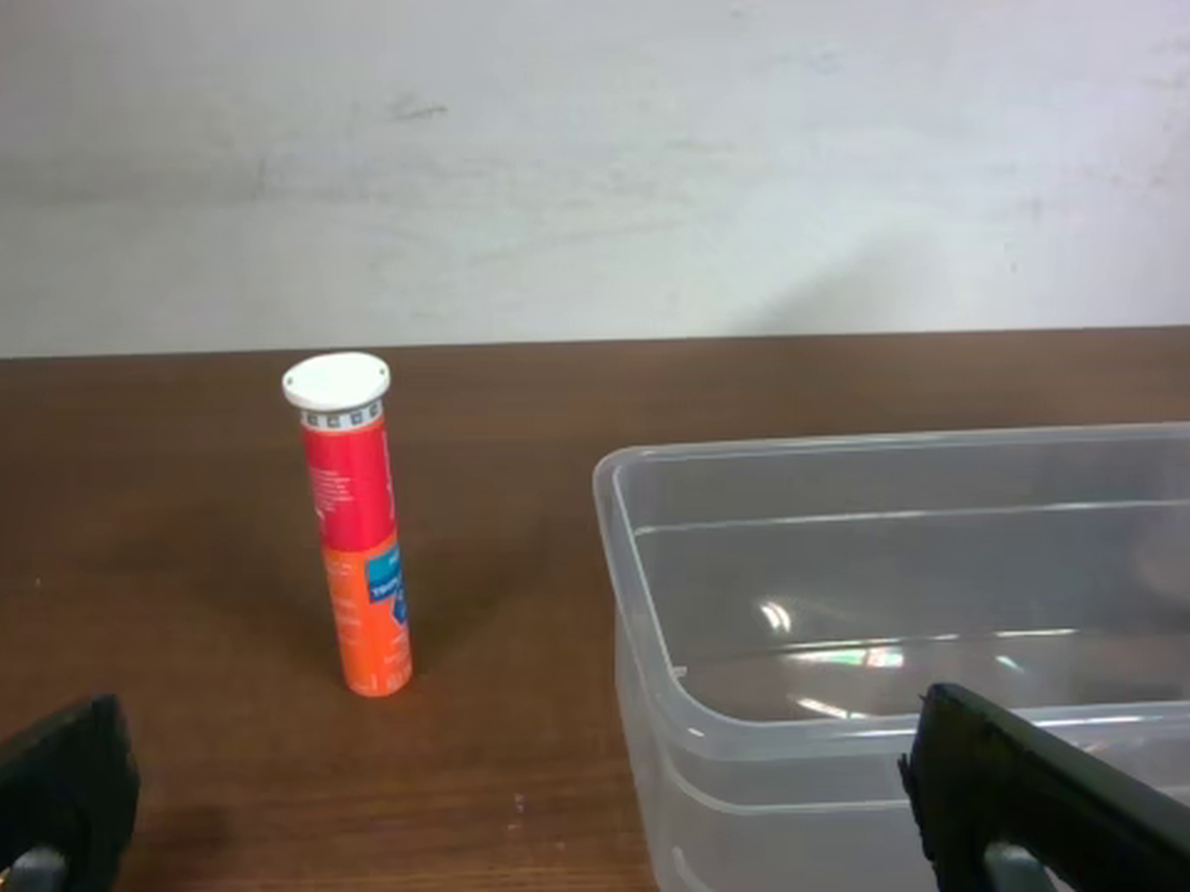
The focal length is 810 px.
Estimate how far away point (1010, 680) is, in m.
0.33
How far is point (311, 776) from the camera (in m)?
0.29
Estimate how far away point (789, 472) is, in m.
0.30
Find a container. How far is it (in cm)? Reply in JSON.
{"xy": [844, 571], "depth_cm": 32.4}
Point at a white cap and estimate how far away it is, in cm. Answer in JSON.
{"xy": [333, 382], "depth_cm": 26.3}
